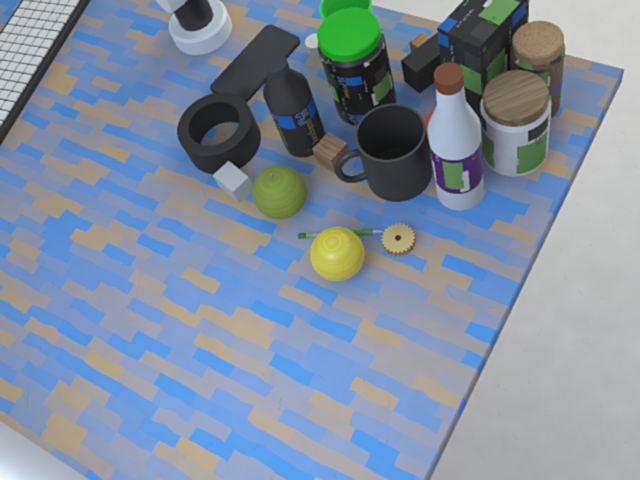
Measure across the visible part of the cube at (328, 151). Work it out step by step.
Real size ≈ 4.4 cm
Opposite edges: (321, 165), (337, 138)
Size in the image = √((337 − 321)² + (165 − 138)²) = 31 px
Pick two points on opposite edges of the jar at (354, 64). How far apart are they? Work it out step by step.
Real size ≈ 8.4 cm
Opposite edges: (325, 74), (387, 55)
Size in the image = √((387 − 325)² + (74 − 55)²) = 65 px
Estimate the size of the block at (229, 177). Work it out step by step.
Real size ≈ 5.2 cm
Opposite edges: (220, 168), (247, 195)
Size in the image = √((247 − 220)² + (195 − 168)²) = 38 px
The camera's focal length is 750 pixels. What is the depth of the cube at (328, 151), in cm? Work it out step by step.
Distance from the camera = focal length × real size / size in the image = 750 × 4.4 / 31 = 106.5 cm
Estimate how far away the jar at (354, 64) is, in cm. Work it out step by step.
Distance from the camera = focal length × real size / size in the image = 750 × 8.4 / 65 = 96.9 cm
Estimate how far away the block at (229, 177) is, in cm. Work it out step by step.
Distance from the camera = focal length × real size / size in the image = 750 × 5.2 / 38 = 102.6 cm
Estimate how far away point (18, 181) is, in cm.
115.6
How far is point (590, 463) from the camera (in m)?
1.56
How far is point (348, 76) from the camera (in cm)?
96.5
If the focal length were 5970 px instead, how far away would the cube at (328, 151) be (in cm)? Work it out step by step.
Distance from the camera = focal length × real size / size in the image = 5970 × 4.4 / 31 = 847.4 cm
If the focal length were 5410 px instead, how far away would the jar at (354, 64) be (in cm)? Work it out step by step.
Distance from the camera = focal length × real size / size in the image = 5410 × 8.4 / 65 = 699.1 cm
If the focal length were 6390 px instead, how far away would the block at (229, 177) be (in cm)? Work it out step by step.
Distance from the camera = focal length × real size / size in the image = 6390 × 5.2 / 38 = 874.4 cm
